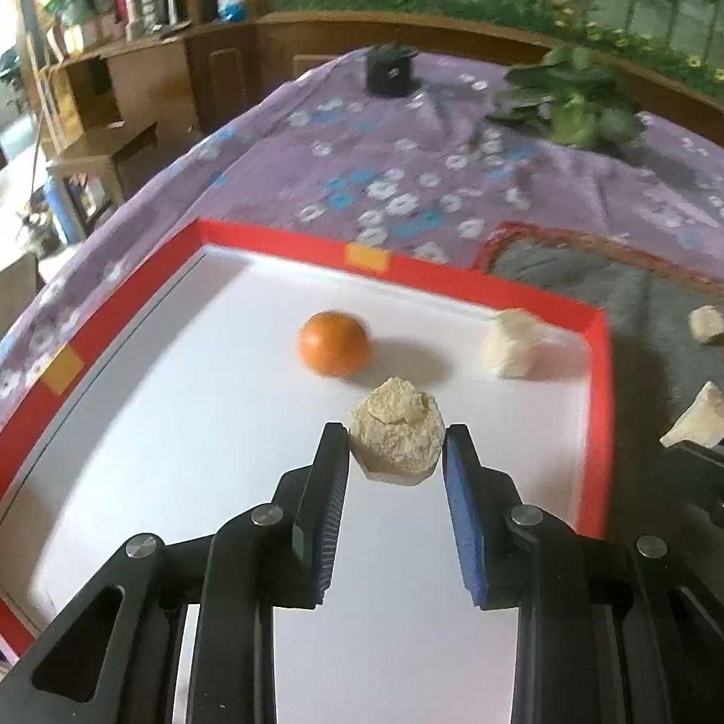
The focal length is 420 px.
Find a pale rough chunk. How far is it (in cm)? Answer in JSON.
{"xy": [397, 439], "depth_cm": 11.3}
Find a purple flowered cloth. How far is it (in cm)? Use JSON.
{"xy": [399, 167], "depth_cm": 34.5}
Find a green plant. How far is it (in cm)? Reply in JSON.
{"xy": [576, 99], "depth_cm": 35.5}
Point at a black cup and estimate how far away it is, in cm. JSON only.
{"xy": [390, 69], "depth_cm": 43.1}
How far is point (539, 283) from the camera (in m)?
0.251
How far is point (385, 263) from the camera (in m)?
0.229
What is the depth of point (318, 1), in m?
1.011
